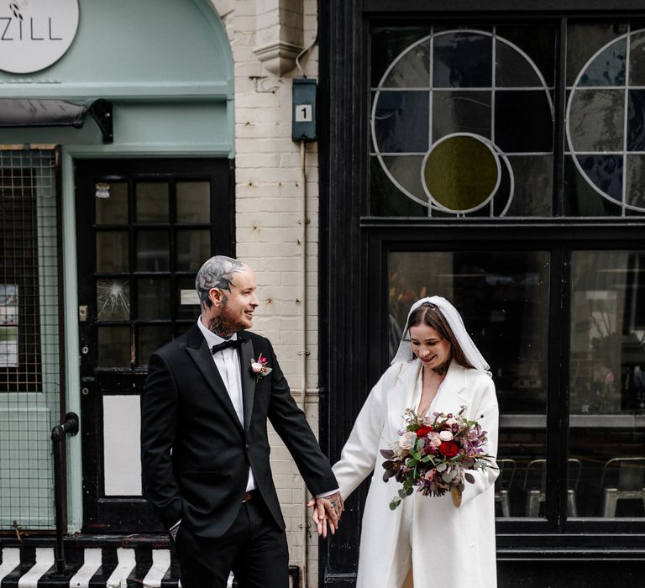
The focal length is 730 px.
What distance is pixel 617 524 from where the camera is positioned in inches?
195

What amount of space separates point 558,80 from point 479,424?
2.73m

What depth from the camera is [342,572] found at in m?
4.88

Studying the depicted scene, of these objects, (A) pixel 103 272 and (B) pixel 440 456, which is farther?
(A) pixel 103 272

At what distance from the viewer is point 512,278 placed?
16.2ft

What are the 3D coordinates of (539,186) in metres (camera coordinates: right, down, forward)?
(1.45, -0.72, 4.86)

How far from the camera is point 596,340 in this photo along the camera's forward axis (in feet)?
16.4

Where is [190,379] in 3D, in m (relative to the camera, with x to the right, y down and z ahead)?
(-0.56, 0.36, 3.07)

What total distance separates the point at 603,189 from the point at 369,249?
161cm

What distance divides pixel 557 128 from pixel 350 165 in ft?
4.58

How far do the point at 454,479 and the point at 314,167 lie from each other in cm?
263

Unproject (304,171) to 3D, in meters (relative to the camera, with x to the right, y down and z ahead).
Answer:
(-0.12, -0.84, 4.98)

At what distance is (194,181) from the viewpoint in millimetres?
5359

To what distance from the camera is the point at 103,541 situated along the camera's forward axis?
17.2ft

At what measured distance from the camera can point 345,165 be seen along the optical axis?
15.7 ft

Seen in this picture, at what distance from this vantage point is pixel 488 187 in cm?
487

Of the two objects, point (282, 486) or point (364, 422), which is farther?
point (282, 486)

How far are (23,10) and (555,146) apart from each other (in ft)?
12.7

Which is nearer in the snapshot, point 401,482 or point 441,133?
point 401,482

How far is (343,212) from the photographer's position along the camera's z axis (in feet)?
15.7

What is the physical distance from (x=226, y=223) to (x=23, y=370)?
189 centimetres
